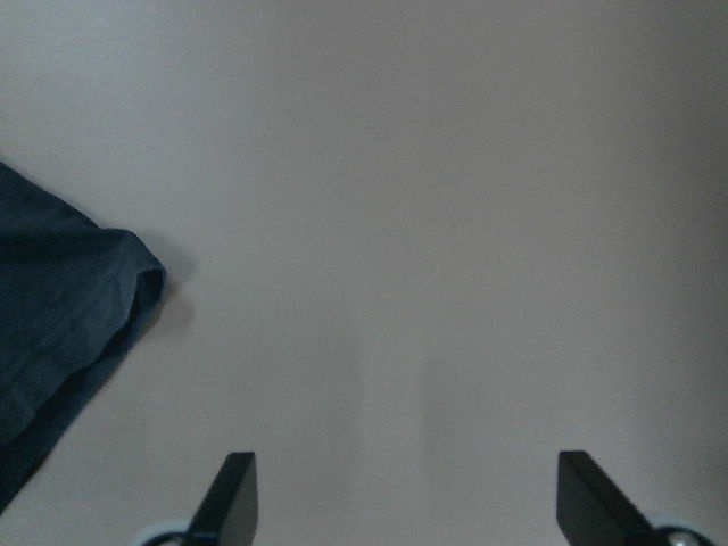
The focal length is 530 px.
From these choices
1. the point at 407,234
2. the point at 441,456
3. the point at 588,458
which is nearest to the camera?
the point at 588,458

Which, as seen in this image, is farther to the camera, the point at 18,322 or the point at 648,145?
the point at 648,145

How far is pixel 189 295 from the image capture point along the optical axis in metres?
0.239

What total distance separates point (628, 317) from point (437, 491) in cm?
11.8

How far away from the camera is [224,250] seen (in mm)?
247

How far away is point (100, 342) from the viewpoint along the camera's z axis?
8.70 inches

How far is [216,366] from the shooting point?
229 millimetres

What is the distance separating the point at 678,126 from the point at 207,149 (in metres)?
0.244

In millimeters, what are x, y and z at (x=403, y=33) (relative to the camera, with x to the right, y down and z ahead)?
(20, -129, 285)

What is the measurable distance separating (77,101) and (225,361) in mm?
162

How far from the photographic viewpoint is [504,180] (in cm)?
26.2

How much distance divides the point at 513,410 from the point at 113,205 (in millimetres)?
208

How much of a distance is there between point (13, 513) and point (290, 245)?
6.09 inches

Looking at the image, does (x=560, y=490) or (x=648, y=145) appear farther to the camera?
(x=648, y=145)

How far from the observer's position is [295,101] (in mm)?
272

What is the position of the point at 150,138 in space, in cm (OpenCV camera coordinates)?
(-10.9, -6.7, 26.6)

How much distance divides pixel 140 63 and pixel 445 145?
16.8 cm

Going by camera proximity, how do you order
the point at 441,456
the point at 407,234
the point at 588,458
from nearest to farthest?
the point at 588,458, the point at 441,456, the point at 407,234

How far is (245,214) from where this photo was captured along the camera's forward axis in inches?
9.97

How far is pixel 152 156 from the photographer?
26.2 centimetres

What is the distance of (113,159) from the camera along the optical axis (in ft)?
0.859

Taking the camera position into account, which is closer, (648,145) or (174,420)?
(174,420)

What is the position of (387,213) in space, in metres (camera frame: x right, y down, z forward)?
(0.011, -0.028, 0.255)
